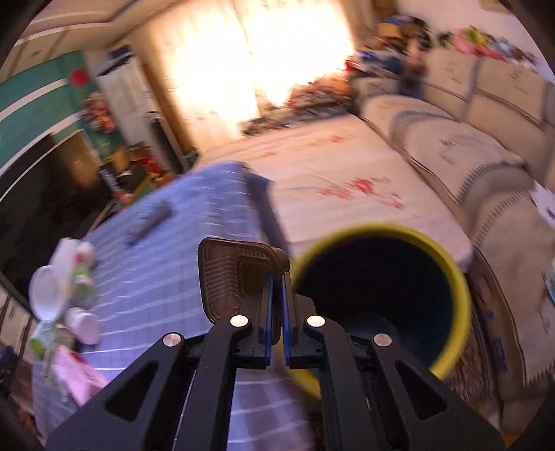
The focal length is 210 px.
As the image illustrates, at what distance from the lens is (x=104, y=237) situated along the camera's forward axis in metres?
0.378

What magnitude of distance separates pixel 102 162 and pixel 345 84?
284.1cm

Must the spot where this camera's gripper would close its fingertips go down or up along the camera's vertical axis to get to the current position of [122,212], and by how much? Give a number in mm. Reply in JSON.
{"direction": "up", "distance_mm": 69}

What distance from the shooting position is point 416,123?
94.6 centimetres

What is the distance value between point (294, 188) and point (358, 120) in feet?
4.055

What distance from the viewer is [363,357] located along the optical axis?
0.061m

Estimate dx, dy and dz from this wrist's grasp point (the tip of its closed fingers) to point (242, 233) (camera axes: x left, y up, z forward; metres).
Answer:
(0.052, 0.026, 0.202)

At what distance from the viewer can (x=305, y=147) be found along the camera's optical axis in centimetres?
164.4

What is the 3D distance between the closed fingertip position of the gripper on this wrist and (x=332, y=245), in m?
0.171

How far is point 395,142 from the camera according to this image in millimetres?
1175

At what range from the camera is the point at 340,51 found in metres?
1.819

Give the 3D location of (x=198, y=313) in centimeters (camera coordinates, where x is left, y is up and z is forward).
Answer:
(8.1, -9.1, 20.0)

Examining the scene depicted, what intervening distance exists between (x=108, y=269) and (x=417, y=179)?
4.476ft

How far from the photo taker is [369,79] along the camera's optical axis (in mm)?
1462

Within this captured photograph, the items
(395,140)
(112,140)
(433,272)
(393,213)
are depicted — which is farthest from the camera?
(112,140)

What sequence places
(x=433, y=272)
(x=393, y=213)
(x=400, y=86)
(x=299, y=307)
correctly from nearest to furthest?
(x=299, y=307) < (x=433, y=272) < (x=393, y=213) < (x=400, y=86)

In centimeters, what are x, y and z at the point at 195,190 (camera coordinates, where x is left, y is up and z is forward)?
(15.0, 6.8, 37.7)

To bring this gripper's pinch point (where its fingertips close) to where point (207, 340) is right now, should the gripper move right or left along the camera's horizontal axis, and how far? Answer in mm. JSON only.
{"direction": "left", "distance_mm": 25}

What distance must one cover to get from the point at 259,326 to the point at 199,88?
2893mm

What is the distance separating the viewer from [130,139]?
1959mm

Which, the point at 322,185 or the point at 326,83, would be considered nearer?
the point at 322,185

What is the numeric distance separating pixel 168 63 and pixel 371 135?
2.552m

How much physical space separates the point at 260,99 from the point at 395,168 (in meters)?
1.934

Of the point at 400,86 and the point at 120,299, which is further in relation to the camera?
the point at 400,86

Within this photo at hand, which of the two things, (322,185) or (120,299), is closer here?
(120,299)

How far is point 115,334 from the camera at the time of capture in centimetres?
19.8

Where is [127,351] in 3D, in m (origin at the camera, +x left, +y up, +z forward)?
(0.179, -0.151, 0.177)
